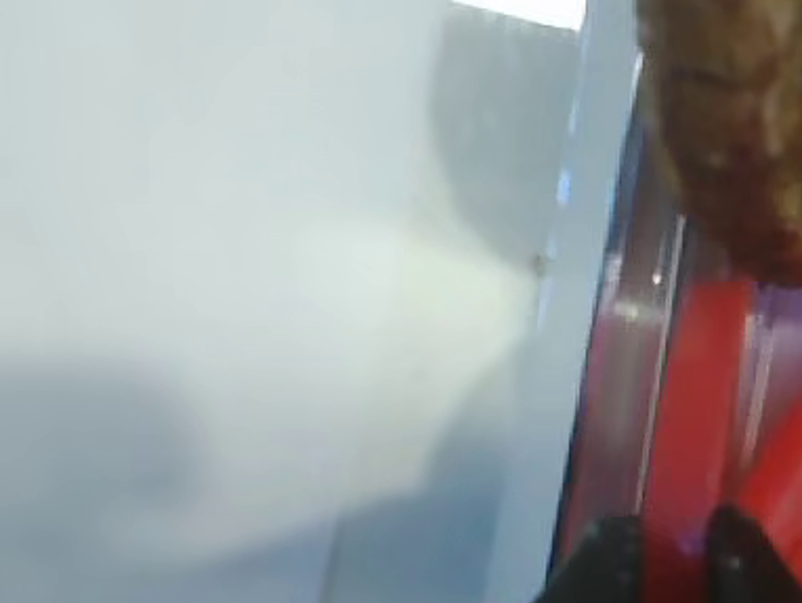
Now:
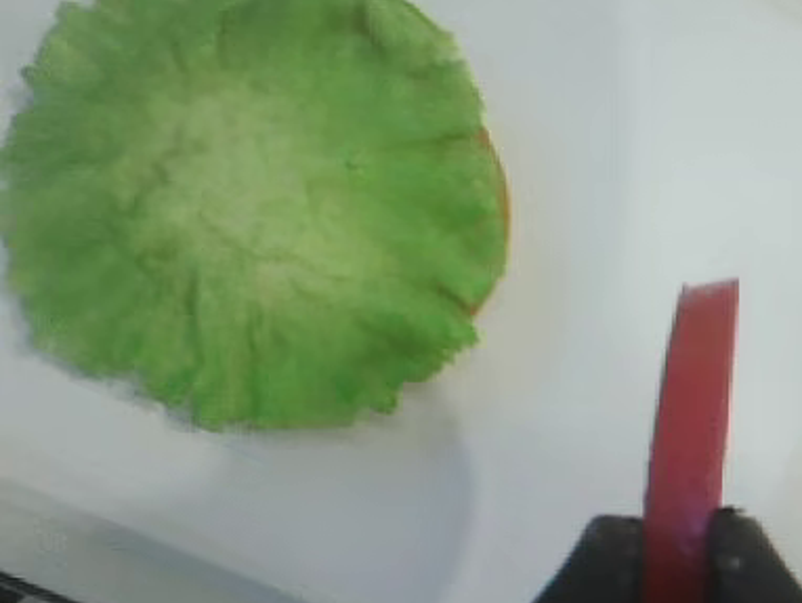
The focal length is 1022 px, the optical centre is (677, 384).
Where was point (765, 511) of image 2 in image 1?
[373, 419]
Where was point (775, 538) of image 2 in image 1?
[403, 456]
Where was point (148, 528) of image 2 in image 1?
out of view
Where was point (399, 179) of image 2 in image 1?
out of view
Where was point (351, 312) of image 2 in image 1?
out of view
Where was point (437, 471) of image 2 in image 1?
out of view
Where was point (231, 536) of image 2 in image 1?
out of view
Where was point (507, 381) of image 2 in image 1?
out of view
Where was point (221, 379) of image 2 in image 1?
out of view
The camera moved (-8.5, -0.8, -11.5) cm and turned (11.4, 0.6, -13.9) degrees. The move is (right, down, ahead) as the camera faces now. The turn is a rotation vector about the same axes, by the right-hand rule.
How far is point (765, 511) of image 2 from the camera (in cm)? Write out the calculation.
Match in image 1: (373, 419)
Lens distortion: small
Without the rotation = (373, 419) rotated by (-11.4, -0.6, 13.9) degrees = (331, 547)
Parallax in x = 331 − 765 = -434 px
Pixels from centre = 331 − 677 = -346 px
Depth = (focal length × move right − pixels from centre × move ahead) ÷ parallax = (1022 × (-8.5) − (-346) × (-11.5)) ÷ (-434) = (-8687 − 3979) ÷ (-434) = -12666 ÷ (-434) = 29.2 cm
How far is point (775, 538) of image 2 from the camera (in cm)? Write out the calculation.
Match in image 1: (403, 456)
Lens distortion: small
Without the rotation = (403, 456) rotated by (-11.4, -0.6, 13.9) degrees = (349, 592)
Parallax in x = 349 − 775 = -426 px
Pixels from centre = 349 − 677 = -328 px
Depth = (focal length × move right − pixels from centre × move ahead) ÷ parallax = (1022 × (-8.5) − (-328) × (-11.5)) ÷ (-426) = (-8687 − 3772) ÷ (-426) = -12459 ÷ (-426) = 29.2 cm
